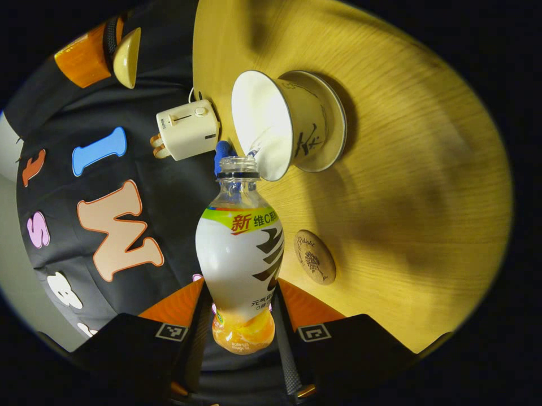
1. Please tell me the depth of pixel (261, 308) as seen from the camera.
I'd say 4.1 inches.
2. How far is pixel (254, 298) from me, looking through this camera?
It's roughly 3.9 inches from the lens.
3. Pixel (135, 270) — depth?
It's roughly 18.3 inches from the lens.
